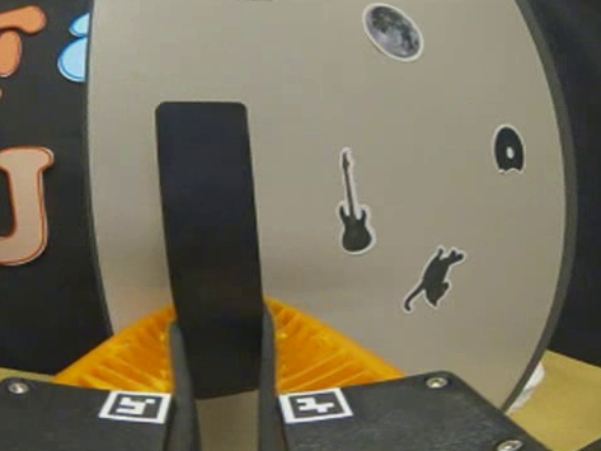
camera-to-point (46, 116) distance = 562 millimeters
point (9, 219) camera range = 550 millimeters
measured depth of point (76, 239) = 623 millimeters
distance from camera to point (10, 126) = 531 millimeters
Euclidean point (76, 239)–point (8, 343) = 265 millimeters
